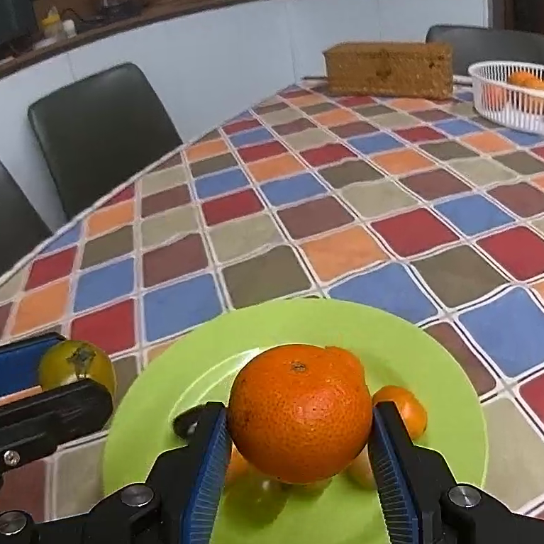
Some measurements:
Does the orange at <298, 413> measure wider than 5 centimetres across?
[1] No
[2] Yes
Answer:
[1]
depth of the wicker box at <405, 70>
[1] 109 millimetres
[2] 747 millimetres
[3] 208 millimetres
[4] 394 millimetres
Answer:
[2]
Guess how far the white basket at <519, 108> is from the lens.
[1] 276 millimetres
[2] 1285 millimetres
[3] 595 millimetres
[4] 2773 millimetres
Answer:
[3]
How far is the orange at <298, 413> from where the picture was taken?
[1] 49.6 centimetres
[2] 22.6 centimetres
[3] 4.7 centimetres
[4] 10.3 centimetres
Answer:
[4]
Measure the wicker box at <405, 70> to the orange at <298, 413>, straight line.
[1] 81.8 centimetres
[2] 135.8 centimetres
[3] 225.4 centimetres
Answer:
[1]
